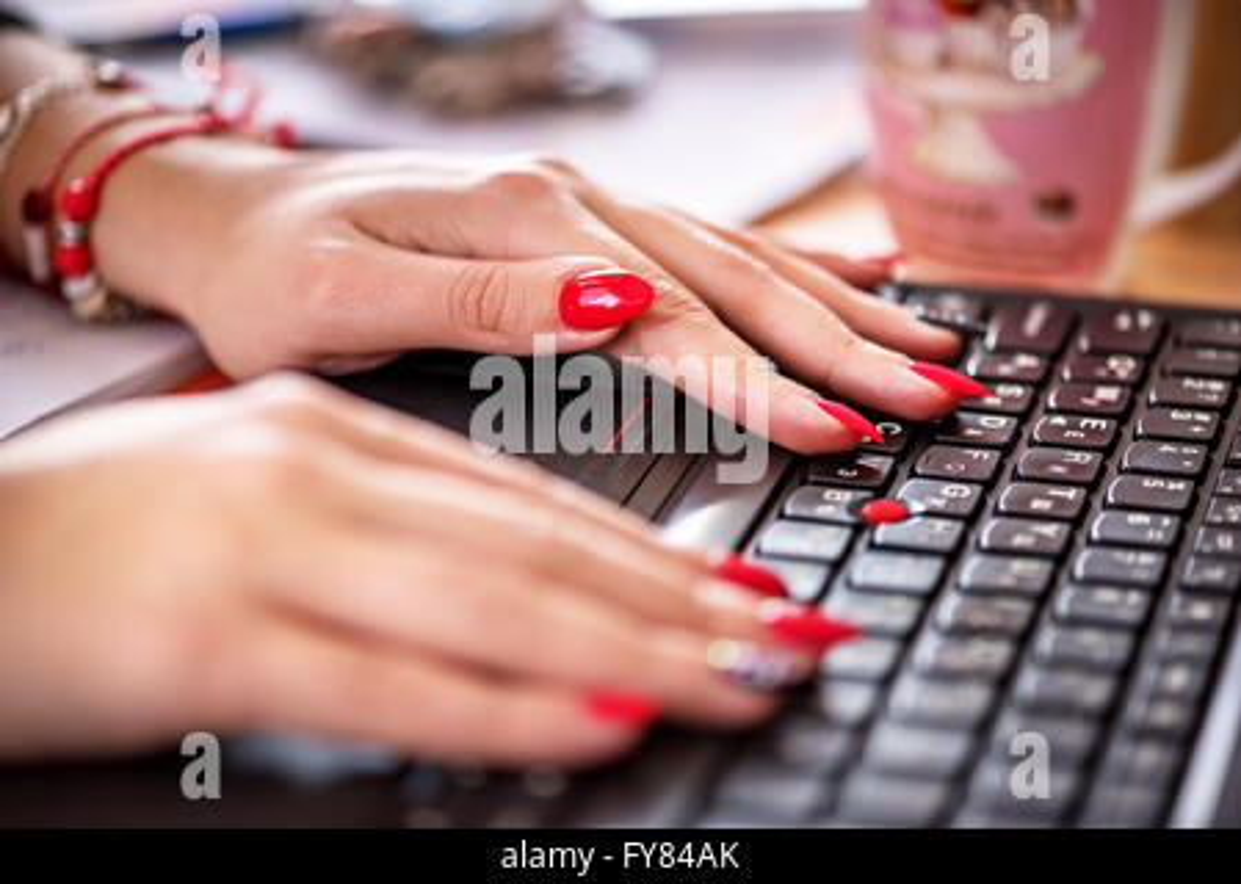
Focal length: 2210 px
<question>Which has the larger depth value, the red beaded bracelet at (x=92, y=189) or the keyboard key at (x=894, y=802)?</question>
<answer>the red beaded bracelet</answer>
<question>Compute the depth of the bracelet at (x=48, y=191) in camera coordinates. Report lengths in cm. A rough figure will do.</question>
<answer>52 cm</answer>
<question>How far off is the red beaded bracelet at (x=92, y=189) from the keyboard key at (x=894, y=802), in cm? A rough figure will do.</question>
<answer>27 cm</answer>
